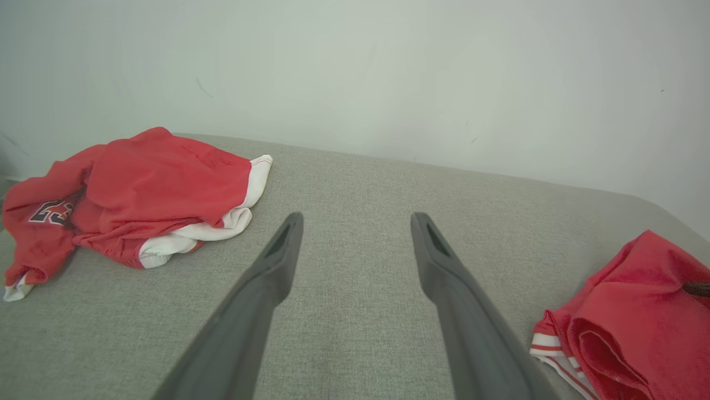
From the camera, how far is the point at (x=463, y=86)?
20.4 inches
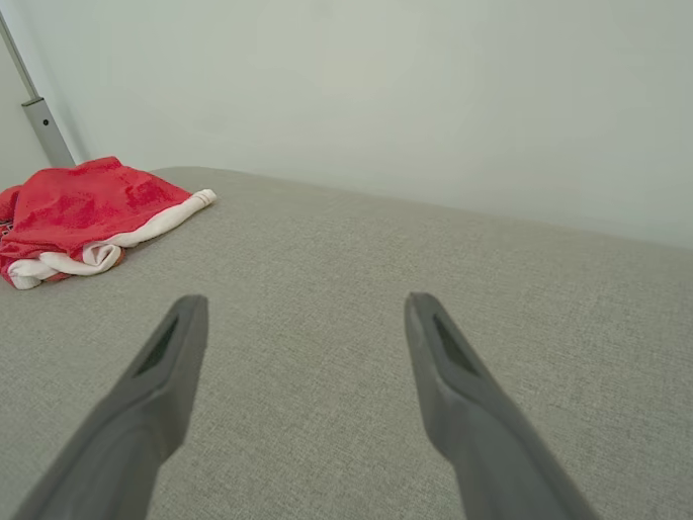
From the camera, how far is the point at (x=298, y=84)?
24.4 inches
